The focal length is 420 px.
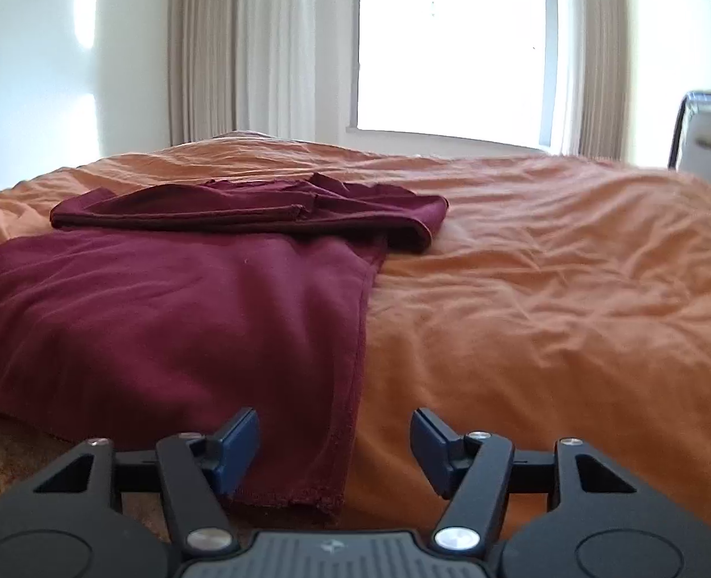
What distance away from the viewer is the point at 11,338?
219 millimetres

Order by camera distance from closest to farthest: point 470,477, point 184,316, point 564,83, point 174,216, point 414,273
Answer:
point 470,477 → point 184,316 → point 414,273 → point 174,216 → point 564,83

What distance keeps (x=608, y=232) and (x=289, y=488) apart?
492mm

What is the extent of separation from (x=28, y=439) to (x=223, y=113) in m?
3.022

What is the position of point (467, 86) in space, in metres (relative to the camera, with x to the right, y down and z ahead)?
(0.926, -1.664, 3.091)

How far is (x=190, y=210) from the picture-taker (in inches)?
19.06

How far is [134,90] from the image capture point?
2.334m

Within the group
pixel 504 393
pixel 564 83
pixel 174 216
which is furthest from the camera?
pixel 564 83

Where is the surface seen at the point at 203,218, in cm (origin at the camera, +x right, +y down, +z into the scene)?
(-16.6, -7.9, 43.8)

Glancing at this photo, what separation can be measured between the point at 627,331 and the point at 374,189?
39.0 centimetres

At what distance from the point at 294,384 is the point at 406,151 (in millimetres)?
2868

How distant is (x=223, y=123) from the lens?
111.70 inches

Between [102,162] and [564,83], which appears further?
[564,83]

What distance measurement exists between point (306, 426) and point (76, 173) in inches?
31.66

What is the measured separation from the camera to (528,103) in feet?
10.148

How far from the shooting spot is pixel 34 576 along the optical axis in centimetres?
3.5

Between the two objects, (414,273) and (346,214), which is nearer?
(414,273)

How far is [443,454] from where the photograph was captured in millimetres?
93

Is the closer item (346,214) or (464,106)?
(346,214)

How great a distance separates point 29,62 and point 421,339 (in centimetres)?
233.2

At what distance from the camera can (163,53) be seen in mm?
2538

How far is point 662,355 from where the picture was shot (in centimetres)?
20.7

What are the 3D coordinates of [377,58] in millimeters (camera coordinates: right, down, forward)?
(197, -1832, 3001)
